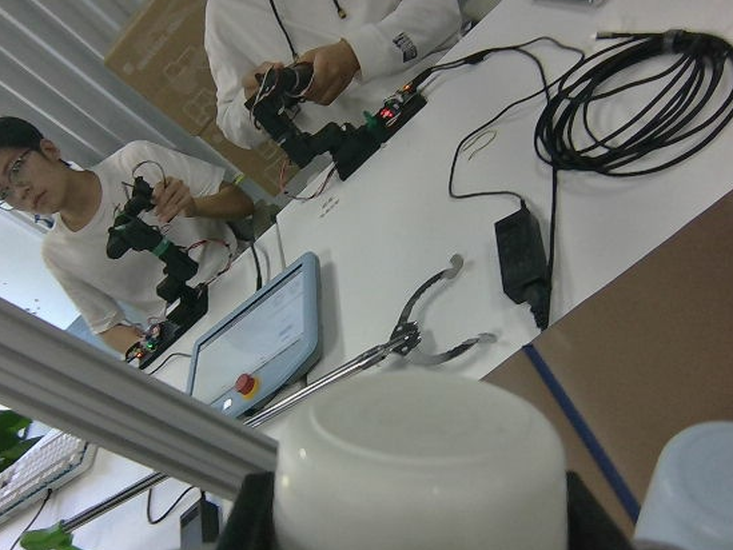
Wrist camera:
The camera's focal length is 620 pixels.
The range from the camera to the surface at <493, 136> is 35 in.
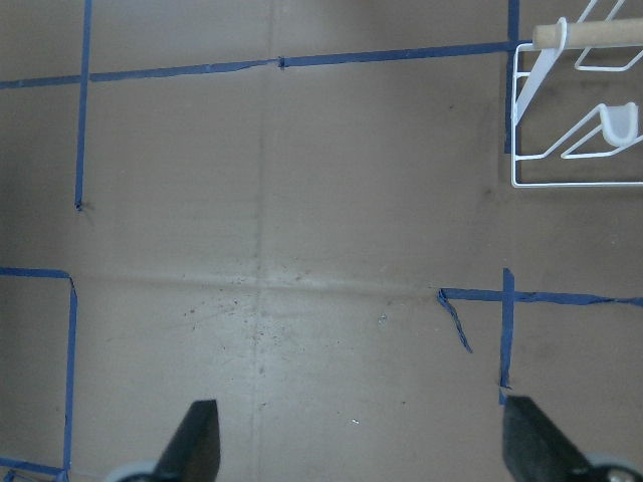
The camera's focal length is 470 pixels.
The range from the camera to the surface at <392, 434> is 18 in.
